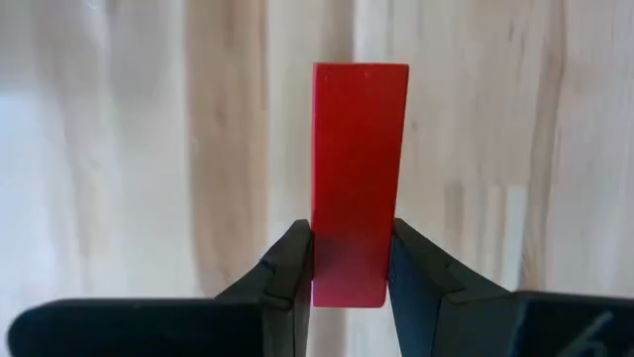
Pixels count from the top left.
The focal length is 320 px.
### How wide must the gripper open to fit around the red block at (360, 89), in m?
0.023 m

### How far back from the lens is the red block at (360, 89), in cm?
8.2 cm

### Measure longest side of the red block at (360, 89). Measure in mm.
70 mm

